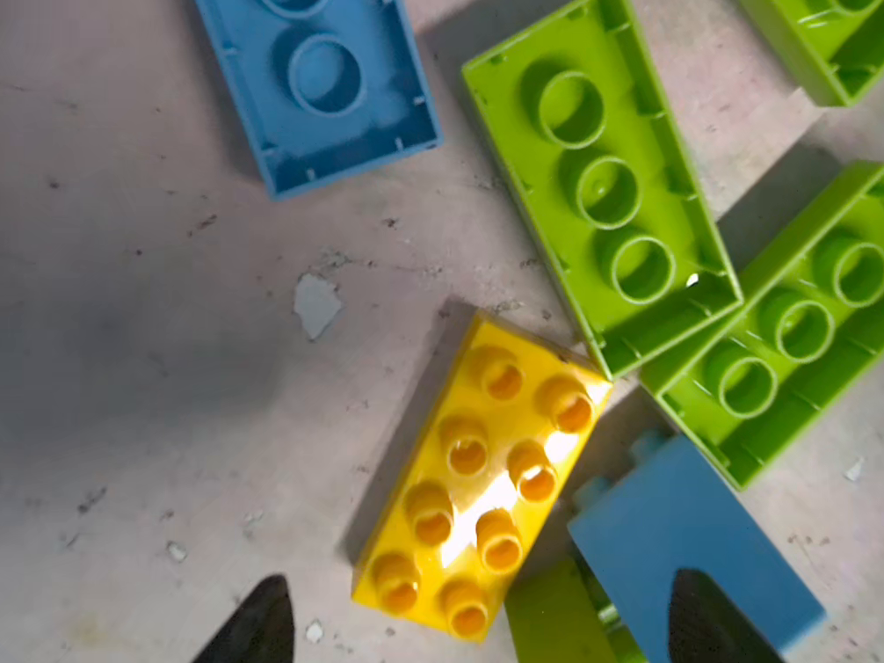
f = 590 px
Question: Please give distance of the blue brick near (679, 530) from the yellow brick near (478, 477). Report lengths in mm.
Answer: About 42 millimeters.

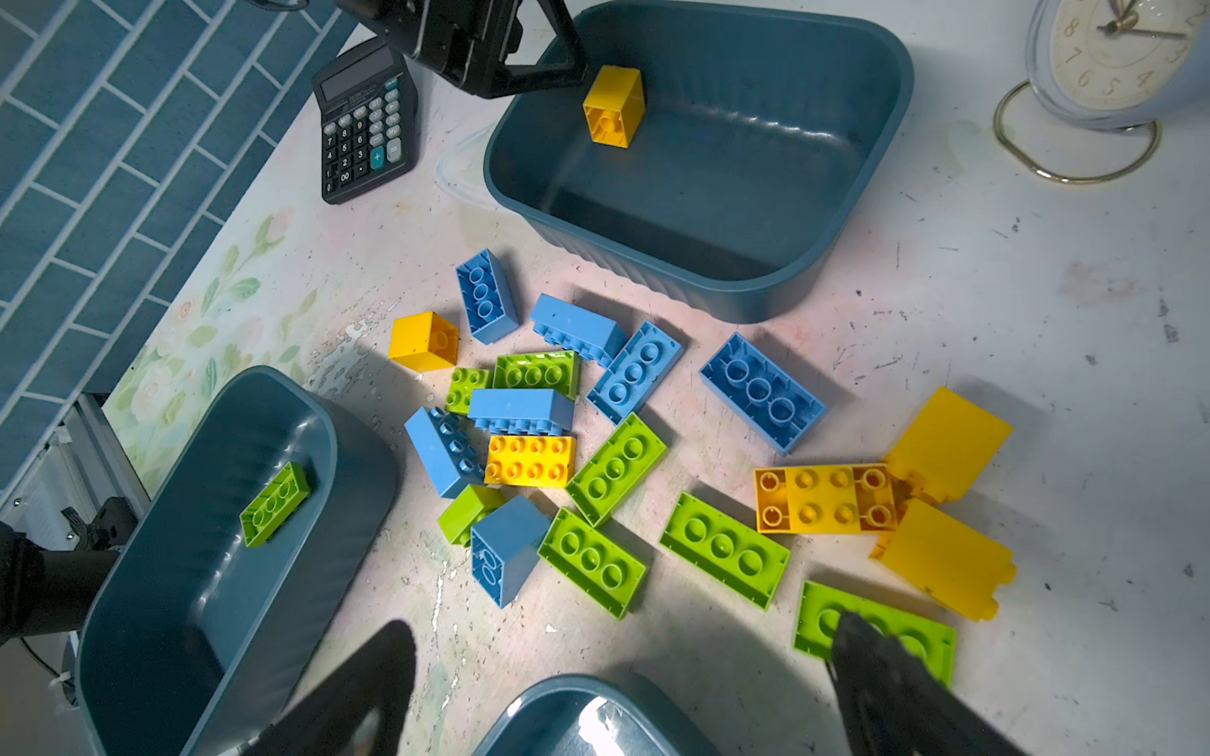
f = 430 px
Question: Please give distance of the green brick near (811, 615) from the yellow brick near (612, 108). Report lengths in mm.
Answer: About 333 millimeters.

